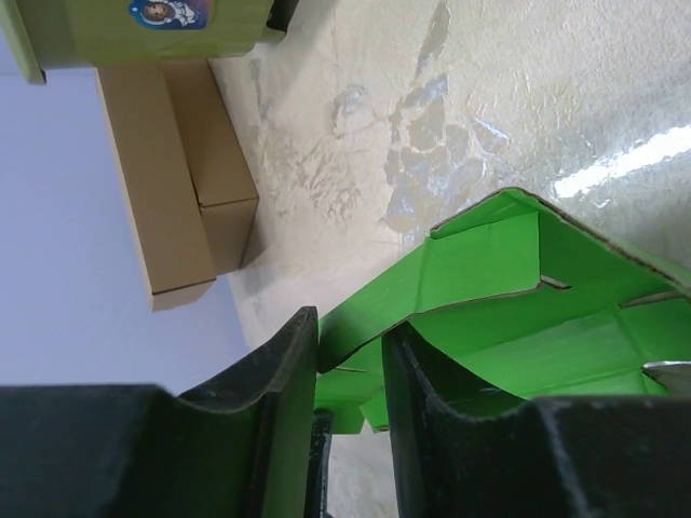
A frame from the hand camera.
### Estimate how far from the lens point (660, 309) is.
12.6 cm

### Distance to point (3, 284) exceeds distance to point (633, 117) by how much?
44.9 cm

### Give the 3D distance separating point (54, 136) and point (276, 212).
46.0 cm

### Which of point (276, 212) and point (384, 226) is the camera farther from?
point (276, 212)

### If you stretched a string from point (384, 226) straight to point (3, 284), how long would it be?
59.4 cm

### distance from camera to point (338, 352)?
12.8 cm

### What distance is point (54, 136) from the camera at?
63.5 cm

### need distance point (633, 117) to point (660, 309)
5.8 cm

